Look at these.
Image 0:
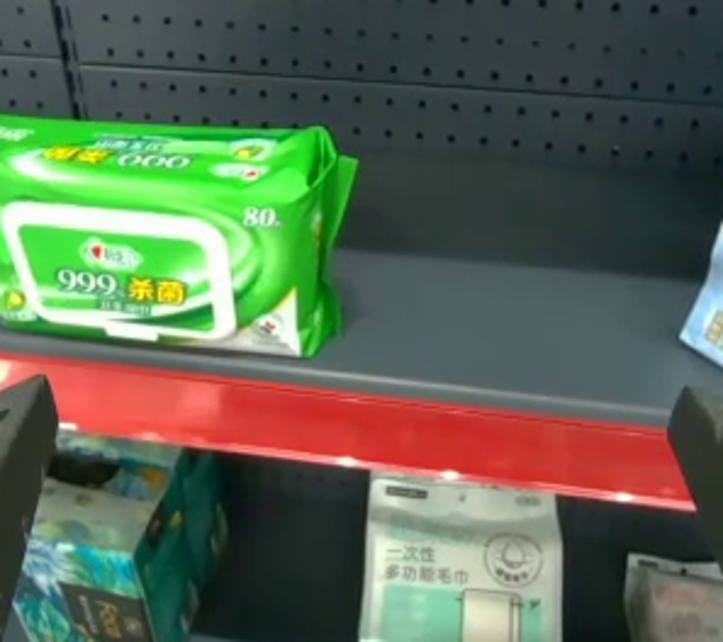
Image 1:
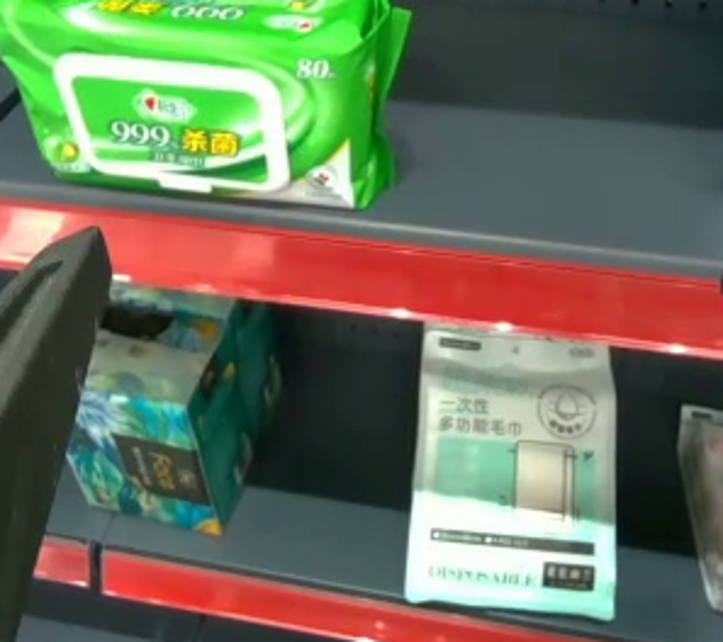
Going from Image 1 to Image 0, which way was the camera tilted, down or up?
up
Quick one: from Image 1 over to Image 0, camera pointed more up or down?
up
